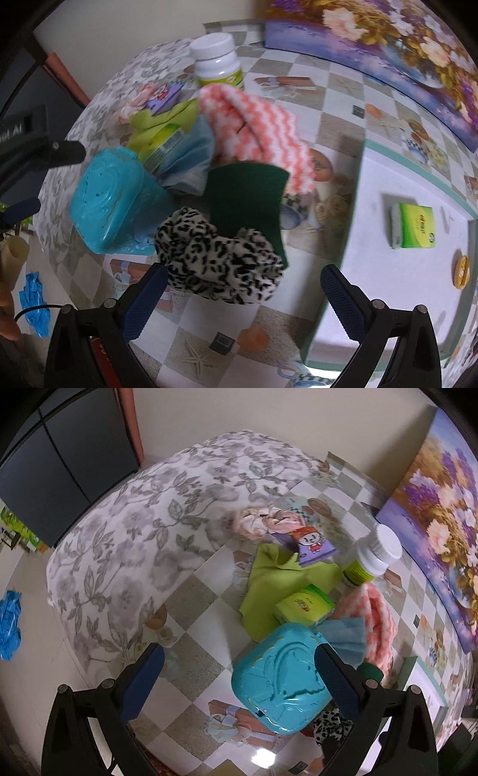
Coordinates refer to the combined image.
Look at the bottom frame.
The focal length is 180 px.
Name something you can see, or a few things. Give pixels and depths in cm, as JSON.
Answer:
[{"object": "teal plastic box", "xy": [282, 683], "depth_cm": 12.4}, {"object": "checked tablecloth", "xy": [197, 603], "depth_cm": 23.4}, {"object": "green packet", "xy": [303, 608], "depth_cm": 20.4}]

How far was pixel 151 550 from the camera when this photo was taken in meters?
0.258

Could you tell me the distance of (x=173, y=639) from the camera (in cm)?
21.7

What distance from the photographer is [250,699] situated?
0.122 meters

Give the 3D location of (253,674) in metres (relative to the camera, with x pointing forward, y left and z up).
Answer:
(0.128, -0.012, -0.061)

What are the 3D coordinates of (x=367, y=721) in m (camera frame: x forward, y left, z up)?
(0.042, -0.048, -0.047)

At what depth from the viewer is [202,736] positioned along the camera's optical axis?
6.95 inches

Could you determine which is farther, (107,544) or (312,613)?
(107,544)

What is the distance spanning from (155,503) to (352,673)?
373mm

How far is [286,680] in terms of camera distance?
125 millimetres

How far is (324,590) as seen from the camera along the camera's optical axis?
0.806 feet

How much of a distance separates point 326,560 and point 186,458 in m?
0.396

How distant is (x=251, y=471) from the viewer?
12.99 inches

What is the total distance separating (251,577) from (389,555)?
182 millimetres

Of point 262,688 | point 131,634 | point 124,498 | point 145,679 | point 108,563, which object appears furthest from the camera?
point 124,498

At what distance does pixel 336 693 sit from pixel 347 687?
13 mm

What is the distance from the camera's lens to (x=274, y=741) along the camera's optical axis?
177 mm

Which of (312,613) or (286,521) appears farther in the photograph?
(286,521)
